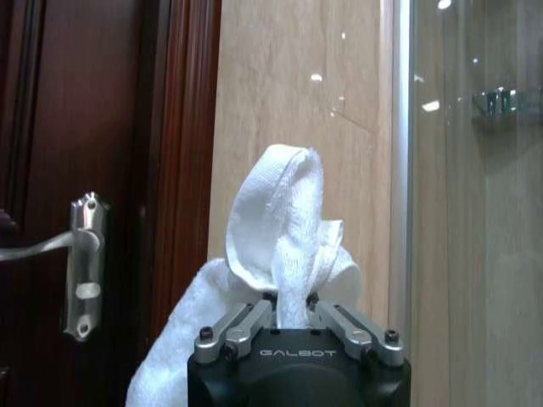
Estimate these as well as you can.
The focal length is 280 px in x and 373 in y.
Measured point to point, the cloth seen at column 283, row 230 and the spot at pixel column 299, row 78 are 0.40 m apart.
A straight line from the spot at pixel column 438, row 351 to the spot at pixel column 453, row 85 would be 0.47 m long.
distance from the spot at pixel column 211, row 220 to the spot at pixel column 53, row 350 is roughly 0.24 m
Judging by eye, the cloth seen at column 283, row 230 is 0.18 m from the camera.
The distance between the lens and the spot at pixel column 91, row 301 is 0.39 m.
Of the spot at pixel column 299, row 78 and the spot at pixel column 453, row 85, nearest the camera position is the spot at pixel column 299, row 78.
